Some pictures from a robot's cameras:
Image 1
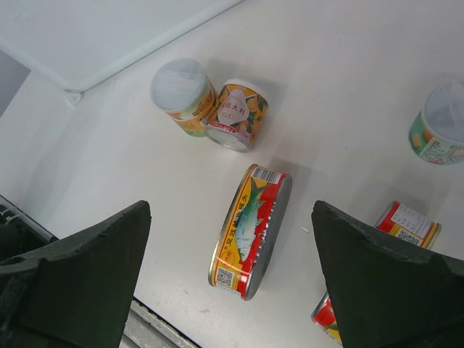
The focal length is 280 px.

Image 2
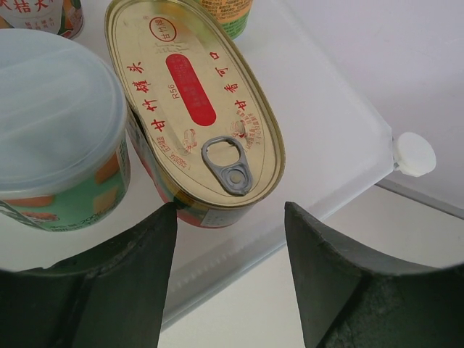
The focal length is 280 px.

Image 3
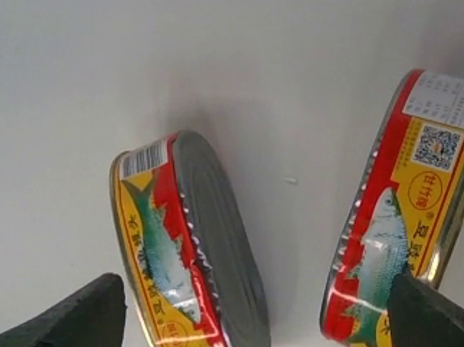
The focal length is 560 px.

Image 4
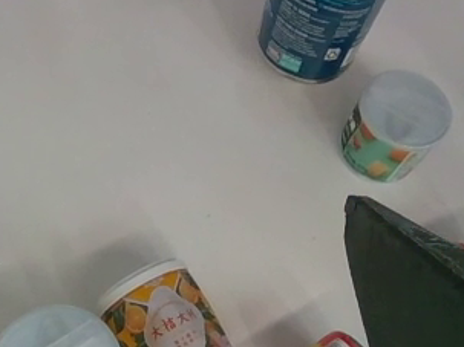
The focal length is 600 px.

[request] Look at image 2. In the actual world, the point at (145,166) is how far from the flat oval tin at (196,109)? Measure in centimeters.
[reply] 4.6 centimetres
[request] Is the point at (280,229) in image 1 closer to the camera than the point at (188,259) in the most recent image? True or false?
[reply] true
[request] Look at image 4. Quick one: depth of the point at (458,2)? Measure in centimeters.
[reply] 60.8 centimetres
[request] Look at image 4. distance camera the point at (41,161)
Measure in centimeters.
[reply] 46.9 centimetres
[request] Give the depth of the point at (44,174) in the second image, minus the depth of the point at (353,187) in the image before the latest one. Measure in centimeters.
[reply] -23.2 centimetres
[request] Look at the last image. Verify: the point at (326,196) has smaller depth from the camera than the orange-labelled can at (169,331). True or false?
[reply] false
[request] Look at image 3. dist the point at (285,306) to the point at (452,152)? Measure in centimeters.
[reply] 14.7 centimetres
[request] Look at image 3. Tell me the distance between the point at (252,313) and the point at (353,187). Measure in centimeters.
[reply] 9.3 centimetres
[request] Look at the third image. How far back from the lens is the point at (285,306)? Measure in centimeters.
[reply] 33.7 centimetres
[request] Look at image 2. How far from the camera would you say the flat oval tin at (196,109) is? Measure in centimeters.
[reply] 14.5 centimetres
